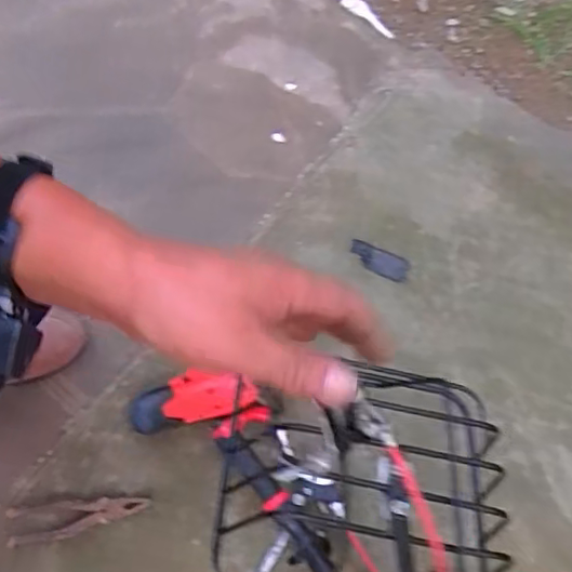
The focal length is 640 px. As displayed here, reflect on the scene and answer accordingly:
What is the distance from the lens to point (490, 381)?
0.919 m

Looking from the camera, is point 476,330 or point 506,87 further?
point 506,87

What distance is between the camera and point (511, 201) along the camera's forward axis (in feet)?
3.389

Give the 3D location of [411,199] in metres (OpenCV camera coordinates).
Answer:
(0.189, -0.136, 1.013)

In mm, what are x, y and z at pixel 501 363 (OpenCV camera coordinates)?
(286, 102, 928)

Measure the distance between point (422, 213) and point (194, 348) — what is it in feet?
2.470

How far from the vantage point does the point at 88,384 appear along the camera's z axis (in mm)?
838

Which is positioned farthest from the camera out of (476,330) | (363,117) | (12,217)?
(363,117)

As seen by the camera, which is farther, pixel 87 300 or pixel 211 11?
pixel 211 11

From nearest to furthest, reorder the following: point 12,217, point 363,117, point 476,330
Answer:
point 12,217, point 476,330, point 363,117

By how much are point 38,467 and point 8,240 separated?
0.565 metres

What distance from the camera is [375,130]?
106.0cm

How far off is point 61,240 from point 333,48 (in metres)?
0.917

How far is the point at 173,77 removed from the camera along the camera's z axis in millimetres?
1043

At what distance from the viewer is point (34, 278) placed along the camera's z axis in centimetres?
32.3

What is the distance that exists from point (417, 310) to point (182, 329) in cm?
68.1

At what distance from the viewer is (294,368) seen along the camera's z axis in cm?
31.3

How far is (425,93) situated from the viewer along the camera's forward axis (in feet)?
3.634

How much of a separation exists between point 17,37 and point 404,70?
67.5cm

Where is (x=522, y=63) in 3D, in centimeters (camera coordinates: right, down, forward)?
(40.3, -38.7, 114.1)

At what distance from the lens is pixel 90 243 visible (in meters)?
0.314

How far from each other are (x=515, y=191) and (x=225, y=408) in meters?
0.561
